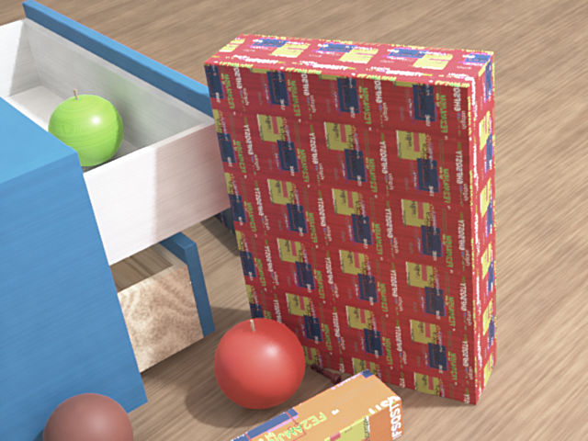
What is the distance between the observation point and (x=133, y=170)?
0.70 meters

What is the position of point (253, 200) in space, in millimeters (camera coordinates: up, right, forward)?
(15, -32, 707)

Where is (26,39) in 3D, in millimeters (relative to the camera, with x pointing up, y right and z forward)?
(201, -297, 1014)

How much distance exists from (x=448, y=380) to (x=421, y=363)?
0.03 meters

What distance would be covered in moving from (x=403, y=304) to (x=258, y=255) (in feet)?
0.41

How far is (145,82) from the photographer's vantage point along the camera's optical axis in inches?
32.15

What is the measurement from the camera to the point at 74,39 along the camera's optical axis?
919 millimetres

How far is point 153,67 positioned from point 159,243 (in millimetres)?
153

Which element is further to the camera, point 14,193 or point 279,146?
point 279,146

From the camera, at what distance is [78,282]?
0.68 meters

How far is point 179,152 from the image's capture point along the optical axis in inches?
28.28

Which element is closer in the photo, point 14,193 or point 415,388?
point 14,193

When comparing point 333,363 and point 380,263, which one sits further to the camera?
point 333,363

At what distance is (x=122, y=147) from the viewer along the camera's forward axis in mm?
884

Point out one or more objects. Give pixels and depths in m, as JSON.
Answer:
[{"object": "box", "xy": [366, 202], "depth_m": 0.656}]

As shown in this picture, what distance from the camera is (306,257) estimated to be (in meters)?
0.71

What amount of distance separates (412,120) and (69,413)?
1.066ft

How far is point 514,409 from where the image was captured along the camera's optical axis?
70.6cm
